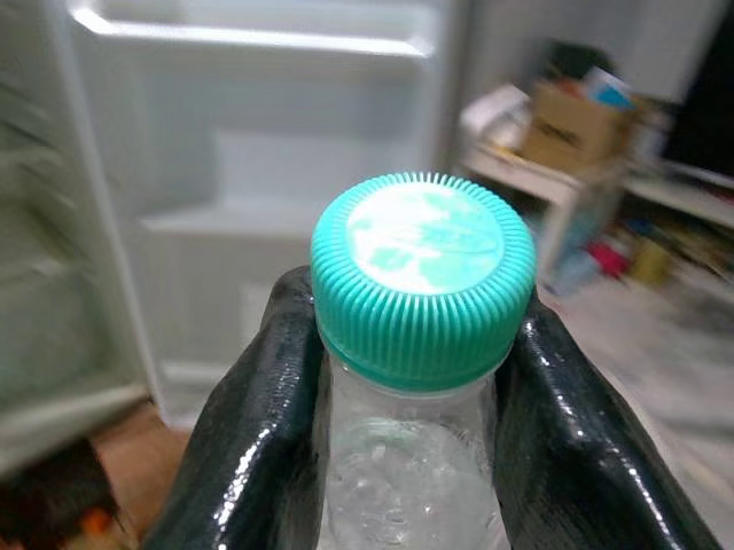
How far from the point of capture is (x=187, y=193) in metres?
0.550

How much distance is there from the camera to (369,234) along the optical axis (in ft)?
0.222

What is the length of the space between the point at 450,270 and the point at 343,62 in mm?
438

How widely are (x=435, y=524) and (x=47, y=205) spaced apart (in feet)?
2.893

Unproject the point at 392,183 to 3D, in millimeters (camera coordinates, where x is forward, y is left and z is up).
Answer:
(76, -4, 14)

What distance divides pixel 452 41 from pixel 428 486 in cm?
41.0

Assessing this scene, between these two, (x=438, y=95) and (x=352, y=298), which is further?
(x=438, y=95)

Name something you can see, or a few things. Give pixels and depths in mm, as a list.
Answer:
- teal ribbed cap (423, 269): 63 mm

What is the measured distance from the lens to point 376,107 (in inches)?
19.58

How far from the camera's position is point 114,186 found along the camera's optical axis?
1.599 feet

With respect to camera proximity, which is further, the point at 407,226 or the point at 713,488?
the point at 713,488

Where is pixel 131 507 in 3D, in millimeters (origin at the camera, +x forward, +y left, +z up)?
(757, 383, -387)

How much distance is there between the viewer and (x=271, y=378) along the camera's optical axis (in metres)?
0.062

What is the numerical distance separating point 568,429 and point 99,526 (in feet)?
3.472

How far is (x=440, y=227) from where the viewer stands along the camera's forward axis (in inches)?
2.73

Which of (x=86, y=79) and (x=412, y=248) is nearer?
(x=412, y=248)

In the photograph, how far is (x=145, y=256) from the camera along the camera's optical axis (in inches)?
21.28

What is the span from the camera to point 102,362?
840 millimetres
